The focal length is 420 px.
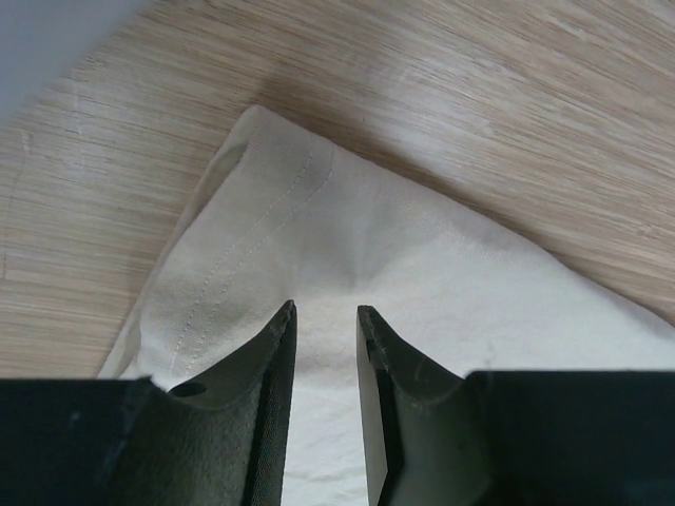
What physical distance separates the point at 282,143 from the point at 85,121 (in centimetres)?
5.4

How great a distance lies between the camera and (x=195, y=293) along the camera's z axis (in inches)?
6.05

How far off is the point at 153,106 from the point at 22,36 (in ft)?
0.10

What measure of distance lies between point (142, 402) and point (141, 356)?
5.88 inches

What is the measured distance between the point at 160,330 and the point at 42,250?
0.161 ft

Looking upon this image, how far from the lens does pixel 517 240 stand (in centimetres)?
16.0

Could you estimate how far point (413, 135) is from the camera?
13.0 centimetres

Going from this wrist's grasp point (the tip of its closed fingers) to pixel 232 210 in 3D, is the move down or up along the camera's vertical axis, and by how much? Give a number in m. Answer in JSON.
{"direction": "up", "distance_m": 0.033}

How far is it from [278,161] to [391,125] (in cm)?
3.6

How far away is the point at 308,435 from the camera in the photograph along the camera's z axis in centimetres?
22.7

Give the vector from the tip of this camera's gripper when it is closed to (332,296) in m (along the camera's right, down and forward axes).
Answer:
(0.001, -0.002, 0.016)

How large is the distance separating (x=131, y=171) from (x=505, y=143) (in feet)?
0.39

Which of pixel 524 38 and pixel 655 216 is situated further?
pixel 655 216

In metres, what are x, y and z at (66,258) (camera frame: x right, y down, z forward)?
(-0.092, 0.001, 0.140)

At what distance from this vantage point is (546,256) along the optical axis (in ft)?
0.55

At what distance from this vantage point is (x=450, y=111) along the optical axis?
12.7 centimetres

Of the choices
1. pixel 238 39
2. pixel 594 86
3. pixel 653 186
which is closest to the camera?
pixel 238 39

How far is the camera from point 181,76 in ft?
0.36

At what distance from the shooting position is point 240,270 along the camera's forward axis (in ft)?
0.50

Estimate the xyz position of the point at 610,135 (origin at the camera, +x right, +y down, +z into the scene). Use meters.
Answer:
(0.093, -0.041, 0.141)

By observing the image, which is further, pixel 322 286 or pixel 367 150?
pixel 322 286

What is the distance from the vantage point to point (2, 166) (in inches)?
4.63

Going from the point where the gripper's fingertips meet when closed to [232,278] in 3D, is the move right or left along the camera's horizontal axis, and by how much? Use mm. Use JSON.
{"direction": "left", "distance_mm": 36}

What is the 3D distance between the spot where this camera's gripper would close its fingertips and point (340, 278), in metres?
0.01

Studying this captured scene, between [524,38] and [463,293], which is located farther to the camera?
[463,293]

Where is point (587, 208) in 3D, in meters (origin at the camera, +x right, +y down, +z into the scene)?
(0.097, -0.018, 0.160)

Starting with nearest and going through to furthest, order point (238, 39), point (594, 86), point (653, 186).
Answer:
1. point (238, 39)
2. point (594, 86)
3. point (653, 186)
